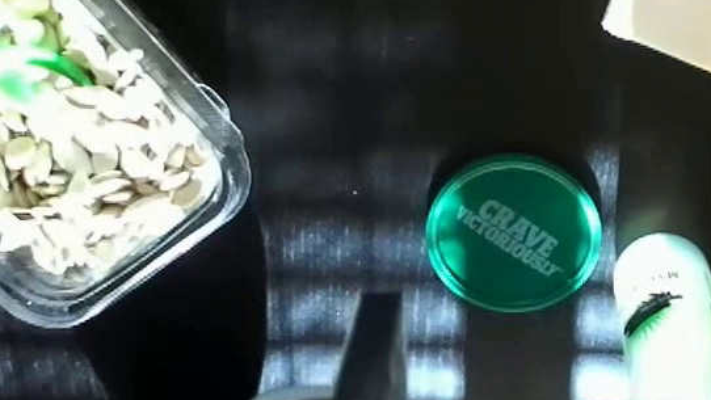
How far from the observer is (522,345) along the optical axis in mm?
514

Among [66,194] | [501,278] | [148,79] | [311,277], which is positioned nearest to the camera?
[148,79]

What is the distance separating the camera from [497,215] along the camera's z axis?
469mm

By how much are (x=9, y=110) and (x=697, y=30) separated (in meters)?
0.308

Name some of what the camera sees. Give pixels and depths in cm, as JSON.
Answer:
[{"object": "green lid", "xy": [514, 234], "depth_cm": 47.2}]

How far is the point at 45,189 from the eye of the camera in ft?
1.506

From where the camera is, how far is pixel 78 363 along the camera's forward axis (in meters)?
0.567

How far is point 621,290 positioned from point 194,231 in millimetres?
198

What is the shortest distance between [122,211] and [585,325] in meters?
0.239

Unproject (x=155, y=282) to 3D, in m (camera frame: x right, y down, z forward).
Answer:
(-0.105, 0.044, 0.533)

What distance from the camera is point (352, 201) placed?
0.490 meters

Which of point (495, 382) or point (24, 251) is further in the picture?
point (495, 382)

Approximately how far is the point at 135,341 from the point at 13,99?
0.166 m

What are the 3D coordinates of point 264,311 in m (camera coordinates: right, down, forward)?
(-0.048, 0.060, 0.530)

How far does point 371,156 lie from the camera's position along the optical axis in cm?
47.7

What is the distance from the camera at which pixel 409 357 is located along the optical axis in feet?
1.737

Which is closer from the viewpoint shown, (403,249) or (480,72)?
(480,72)

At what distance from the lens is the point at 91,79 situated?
440 mm
